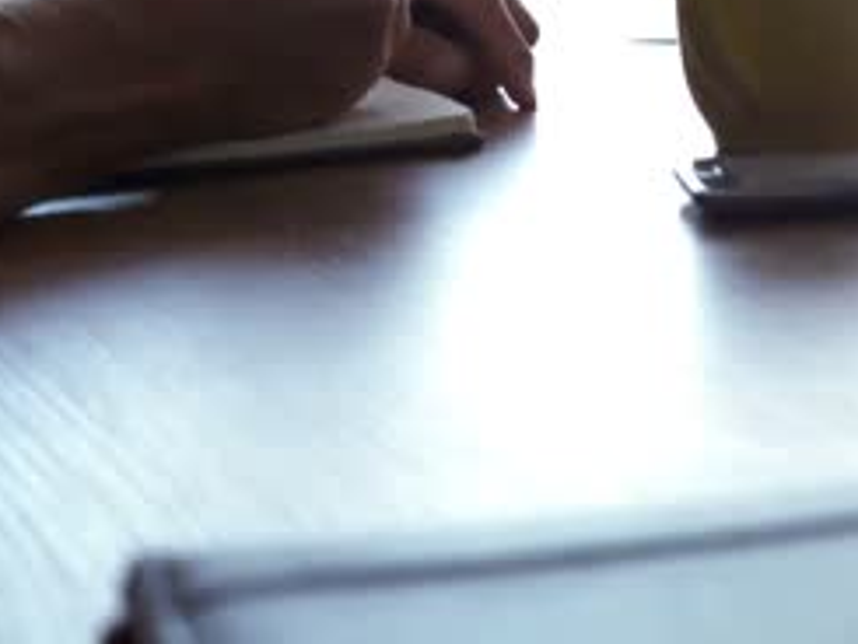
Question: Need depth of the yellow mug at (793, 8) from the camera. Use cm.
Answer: 135.8 cm

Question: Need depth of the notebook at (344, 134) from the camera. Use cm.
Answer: 147.4 cm

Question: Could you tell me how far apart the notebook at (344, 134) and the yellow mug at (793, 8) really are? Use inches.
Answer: 7.5 in

